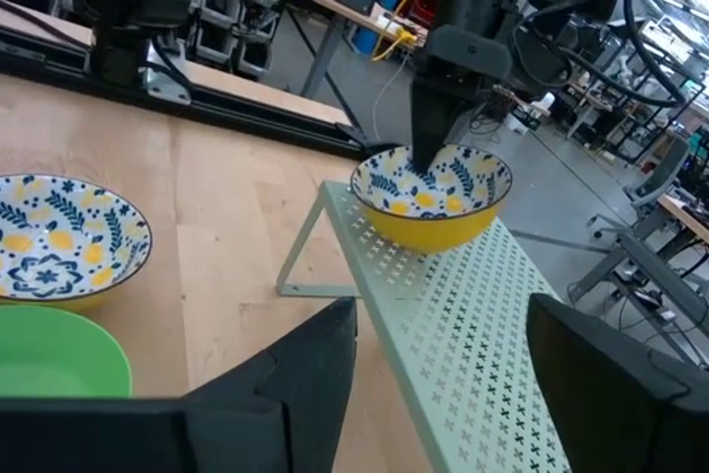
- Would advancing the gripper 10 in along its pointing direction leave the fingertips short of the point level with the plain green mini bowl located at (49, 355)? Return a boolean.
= false
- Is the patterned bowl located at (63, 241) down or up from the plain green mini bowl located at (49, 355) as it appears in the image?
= up
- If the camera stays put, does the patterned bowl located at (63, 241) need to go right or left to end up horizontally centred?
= right
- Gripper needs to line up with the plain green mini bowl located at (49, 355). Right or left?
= left
